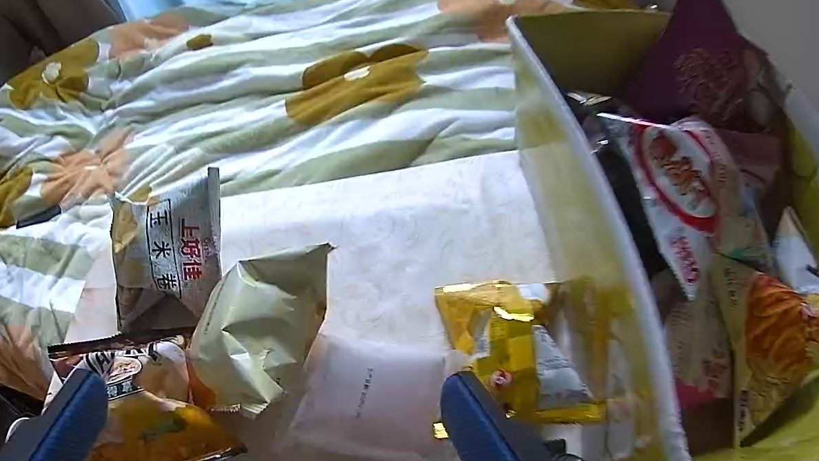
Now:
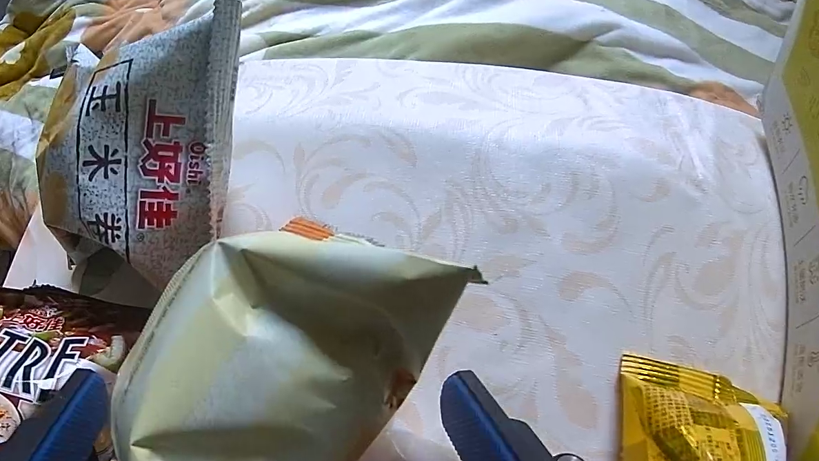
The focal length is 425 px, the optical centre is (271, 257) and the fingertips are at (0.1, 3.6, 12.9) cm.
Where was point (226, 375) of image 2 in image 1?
[252, 301]
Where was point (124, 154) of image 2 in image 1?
[172, 245]
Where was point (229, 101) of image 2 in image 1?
[219, 217]
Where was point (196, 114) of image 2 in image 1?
[204, 224]
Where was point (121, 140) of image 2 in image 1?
[170, 239]
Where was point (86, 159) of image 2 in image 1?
[153, 248]
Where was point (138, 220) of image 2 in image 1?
[184, 276]
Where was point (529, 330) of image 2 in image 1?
[381, 291]
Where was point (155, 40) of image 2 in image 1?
[178, 188]
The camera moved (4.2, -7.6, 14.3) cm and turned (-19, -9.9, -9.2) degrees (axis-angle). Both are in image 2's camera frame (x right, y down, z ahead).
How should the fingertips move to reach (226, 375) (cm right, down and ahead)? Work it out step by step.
Match in image 1: (252, 301)
Lens distortion: small
With the camera's turn undone = (252, 301) rotated by (19, 9.9, 9.2) degrees = (331, 161)
Disparity in y = 161 - 375 = -214 px
Pixels from centre = 161 - 257 = -96 px
Depth = (focal length * move down - pixels from centre * move ahead) / disparity = (425 * (-7.6) - (-96) * 14.3) / (-214) = (-3230 - (-1372.8)) / (-214) = -1857.2 / (-214) = 8.7 cm
Right of the camera = (x - centre x) * depth / focal length = (226 - 271) * 8.7 / 425 = -0.9 cm
Down from the camera = (y - centre y) * depth / focal length = (375 - 257) * 8.7 / 425 = 2.4 cm
Offset = (right, down, depth) - fingertips = (-0.9, 2.4, 8.7) - (0.1, 3.6, 12.9) = (-1.0, -1.2, -4.2) cm
Would the fingertips close on that exact spot? no
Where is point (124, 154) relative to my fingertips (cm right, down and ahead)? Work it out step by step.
Match in image 1: (172, 245)
Lens distortion: small
With the camera's turn undone = (172, 245) rotated by (19, 9.9, 9.2) degrees = (258, 89)
Disparity in x = 258 - 124 = 134 px
Pixels from centre = 258 - 271 = -13 px
Depth = (focal length * move right - pixels from centre * move ahead) / disparity = (425 * 4.2 - (-13) * 14.3) / 134 = (1785 - (-185.9)) / 134 = 1970.9 / 134 = 14.7 cm
Right of the camera ≈ -5.4 cm
Down from the camera ≈ -3.8 cm
Offset = (right, down, depth) - fingertips = (-5.4, -3.8, 14.7) - (0.1, 3.6, 12.9) = (-5.5, -7.4, 1.8) cm
Would the fingertips close on that exact spot? no
